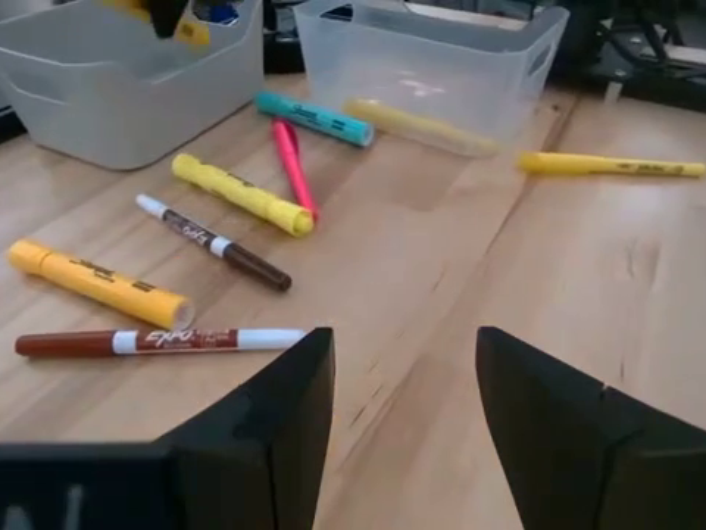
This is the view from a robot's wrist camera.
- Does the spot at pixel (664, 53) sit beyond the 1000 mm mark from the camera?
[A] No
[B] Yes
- [A]
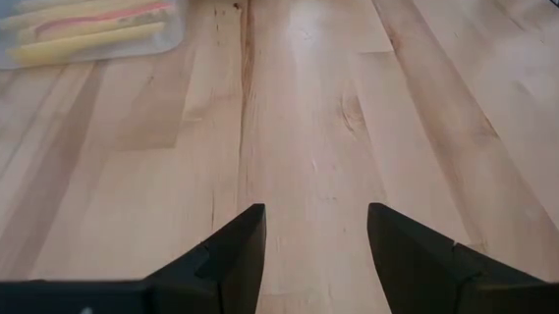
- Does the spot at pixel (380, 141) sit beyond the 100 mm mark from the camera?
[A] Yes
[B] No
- [A]
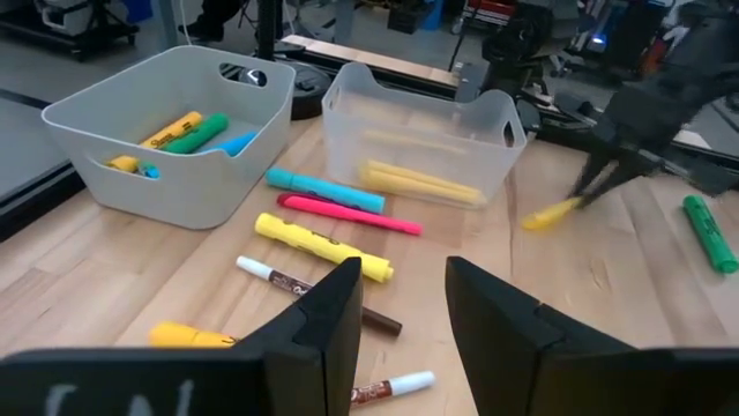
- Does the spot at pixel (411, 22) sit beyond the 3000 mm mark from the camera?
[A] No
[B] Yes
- [A]
